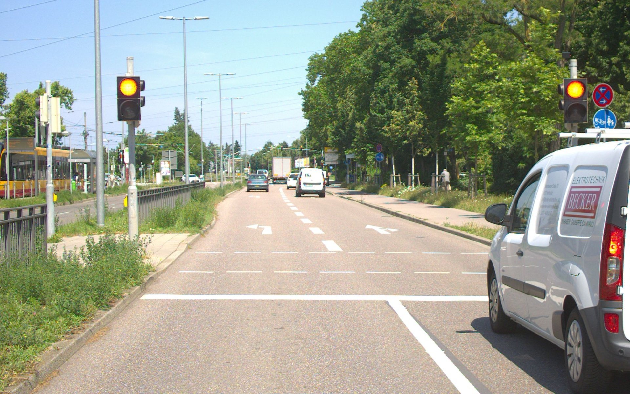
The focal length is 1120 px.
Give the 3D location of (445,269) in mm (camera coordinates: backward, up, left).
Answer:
(-17712, -1196, -2090)

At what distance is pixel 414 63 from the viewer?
6956 cm

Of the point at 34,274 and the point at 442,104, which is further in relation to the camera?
the point at 442,104

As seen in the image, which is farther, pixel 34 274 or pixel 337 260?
pixel 337 260

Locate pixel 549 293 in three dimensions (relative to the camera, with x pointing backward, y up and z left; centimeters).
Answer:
(-854, -76, -180)

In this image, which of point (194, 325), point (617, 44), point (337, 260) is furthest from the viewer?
point (617, 44)

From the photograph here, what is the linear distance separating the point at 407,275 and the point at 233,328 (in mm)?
6054

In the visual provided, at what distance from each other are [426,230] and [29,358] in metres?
21.4

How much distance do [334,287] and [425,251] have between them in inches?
262

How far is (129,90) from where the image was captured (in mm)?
18417

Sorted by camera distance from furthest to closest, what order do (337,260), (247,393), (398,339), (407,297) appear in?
(337,260) > (407,297) > (398,339) > (247,393)

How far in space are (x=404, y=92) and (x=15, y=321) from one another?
6164 cm

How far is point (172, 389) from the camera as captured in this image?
7.86m

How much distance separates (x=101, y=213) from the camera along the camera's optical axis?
31.1 meters

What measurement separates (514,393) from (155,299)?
6327mm

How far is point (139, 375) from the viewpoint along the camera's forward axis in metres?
8.44

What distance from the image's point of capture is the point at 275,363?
9.00m

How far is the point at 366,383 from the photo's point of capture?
8.17 metres

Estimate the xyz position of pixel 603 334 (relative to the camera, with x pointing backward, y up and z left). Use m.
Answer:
(-7.09, -0.89, -1.83)

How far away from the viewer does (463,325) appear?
37.5 ft

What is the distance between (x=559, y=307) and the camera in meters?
8.04

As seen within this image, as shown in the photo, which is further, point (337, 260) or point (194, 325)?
point (337, 260)

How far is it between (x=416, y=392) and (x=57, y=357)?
2793 millimetres
